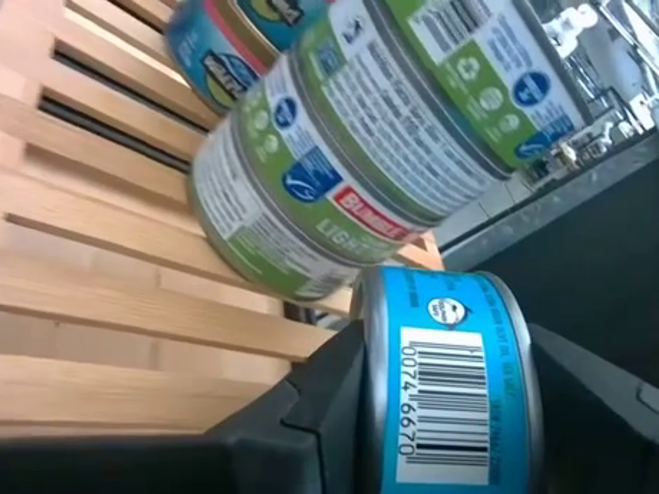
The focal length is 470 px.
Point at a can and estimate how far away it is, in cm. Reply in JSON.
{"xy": [450, 441], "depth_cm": 8.0}
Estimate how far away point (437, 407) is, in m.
0.081
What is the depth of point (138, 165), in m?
0.160
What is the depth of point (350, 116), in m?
0.138
